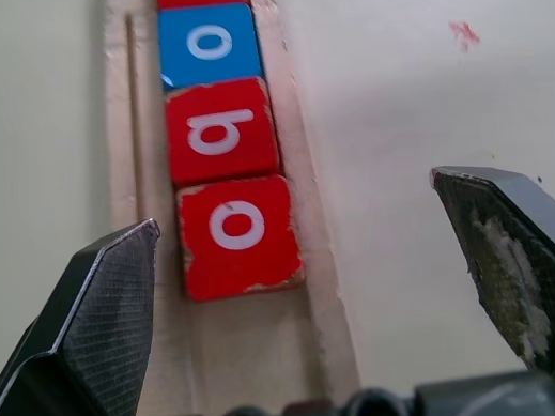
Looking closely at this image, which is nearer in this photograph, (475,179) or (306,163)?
(475,179)

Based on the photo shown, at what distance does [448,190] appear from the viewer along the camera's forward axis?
96 mm

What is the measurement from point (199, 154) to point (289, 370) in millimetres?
63

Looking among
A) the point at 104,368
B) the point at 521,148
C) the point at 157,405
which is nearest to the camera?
the point at 104,368

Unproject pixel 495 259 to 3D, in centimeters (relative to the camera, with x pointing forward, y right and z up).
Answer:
(8.0, 4.0, -0.9)

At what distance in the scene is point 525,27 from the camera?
16.6 centimetres

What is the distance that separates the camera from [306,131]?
0.453 feet

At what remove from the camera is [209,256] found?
0.358 ft

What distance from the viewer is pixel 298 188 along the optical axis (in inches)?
4.96

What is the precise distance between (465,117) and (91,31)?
5.23 inches

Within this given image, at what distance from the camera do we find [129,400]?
7.6 cm

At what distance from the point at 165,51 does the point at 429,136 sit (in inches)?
3.60

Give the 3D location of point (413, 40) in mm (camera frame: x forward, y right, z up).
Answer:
(157, 51, 63)

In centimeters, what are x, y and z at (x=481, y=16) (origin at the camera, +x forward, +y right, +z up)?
(16.5, 8.0, 7.5)

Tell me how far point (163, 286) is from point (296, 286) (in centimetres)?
3.6

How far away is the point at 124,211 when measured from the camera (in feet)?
0.381

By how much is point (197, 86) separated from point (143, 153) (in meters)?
0.026

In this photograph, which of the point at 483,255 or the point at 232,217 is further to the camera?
the point at 232,217

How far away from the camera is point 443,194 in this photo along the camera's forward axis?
100 millimetres

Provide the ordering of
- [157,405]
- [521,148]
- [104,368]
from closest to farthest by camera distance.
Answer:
[104,368] → [157,405] → [521,148]

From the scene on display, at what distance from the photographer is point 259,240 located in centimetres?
11.2

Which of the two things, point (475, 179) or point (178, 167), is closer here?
point (475, 179)
